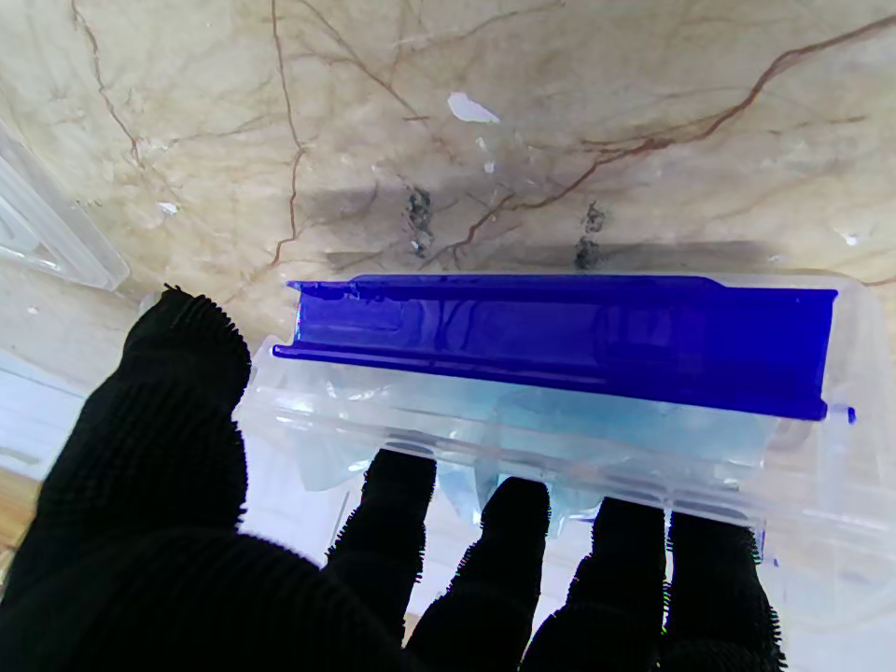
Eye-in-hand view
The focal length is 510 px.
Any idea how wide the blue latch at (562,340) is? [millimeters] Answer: Approx. 28 millimeters
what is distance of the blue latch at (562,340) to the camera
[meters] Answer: Approx. 0.122 meters
